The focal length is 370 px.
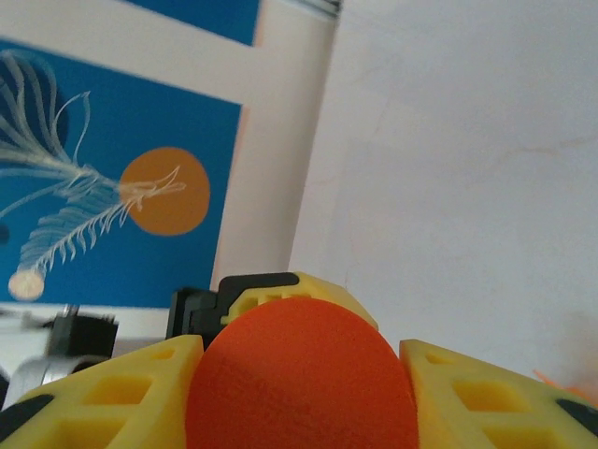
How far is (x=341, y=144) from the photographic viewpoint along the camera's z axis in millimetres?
605

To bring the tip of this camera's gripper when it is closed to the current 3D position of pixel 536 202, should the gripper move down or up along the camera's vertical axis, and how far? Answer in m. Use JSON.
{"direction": "up", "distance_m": 0.052}

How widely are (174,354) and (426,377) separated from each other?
0.177ft

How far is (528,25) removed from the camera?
337 millimetres

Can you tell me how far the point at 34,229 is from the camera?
1.961 feet

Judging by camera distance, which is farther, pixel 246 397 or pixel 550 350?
pixel 550 350

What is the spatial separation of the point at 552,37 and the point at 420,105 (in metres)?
0.15

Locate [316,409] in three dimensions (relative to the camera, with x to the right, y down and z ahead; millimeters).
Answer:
(4, 38, 76)

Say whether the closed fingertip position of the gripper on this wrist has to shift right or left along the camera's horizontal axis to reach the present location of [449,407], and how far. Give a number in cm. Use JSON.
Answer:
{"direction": "right", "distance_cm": 2.6}

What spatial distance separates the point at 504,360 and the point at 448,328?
0.207 ft

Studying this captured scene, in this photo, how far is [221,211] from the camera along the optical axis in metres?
0.72

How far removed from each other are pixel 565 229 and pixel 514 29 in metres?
0.20

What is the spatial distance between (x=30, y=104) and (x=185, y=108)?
9.27 inches

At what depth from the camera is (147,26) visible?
0.61 m

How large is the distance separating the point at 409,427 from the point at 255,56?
72.5 cm

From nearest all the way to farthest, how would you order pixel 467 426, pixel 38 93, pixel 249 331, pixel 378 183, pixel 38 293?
pixel 467 426 < pixel 249 331 < pixel 378 183 < pixel 38 93 < pixel 38 293

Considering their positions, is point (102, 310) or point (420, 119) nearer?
point (420, 119)

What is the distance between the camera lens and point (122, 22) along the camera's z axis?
599mm

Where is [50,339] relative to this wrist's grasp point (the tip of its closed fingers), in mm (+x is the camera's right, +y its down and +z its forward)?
(-87, 6, 32)

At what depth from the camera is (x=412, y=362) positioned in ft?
0.27

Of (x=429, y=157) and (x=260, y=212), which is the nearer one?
(x=429, y=157)

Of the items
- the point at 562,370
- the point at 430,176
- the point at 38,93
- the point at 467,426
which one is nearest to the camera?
the point at 467,426

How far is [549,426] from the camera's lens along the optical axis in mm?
57

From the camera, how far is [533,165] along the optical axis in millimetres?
316

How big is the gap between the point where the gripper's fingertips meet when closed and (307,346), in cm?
1.5

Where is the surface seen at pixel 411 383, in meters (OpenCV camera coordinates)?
(0.026, 0.036, 0.081)

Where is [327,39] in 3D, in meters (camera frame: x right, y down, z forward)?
(0.062, -0.379, 0.749)
